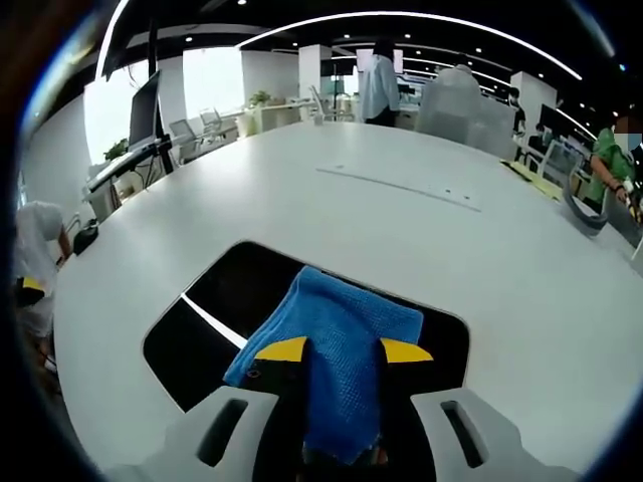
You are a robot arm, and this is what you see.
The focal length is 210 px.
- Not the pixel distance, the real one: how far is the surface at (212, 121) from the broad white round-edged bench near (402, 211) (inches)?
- Around 161.0in.
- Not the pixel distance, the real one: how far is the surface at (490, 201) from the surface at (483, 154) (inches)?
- Around 19.6in.
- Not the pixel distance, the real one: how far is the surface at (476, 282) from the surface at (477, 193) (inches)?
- Around 9.4in.
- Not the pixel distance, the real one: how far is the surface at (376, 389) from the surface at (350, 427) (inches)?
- Around 1.0in.
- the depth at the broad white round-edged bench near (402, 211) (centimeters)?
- Looks like 26.2cm.
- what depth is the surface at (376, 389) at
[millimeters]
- Estimated at 91mm.
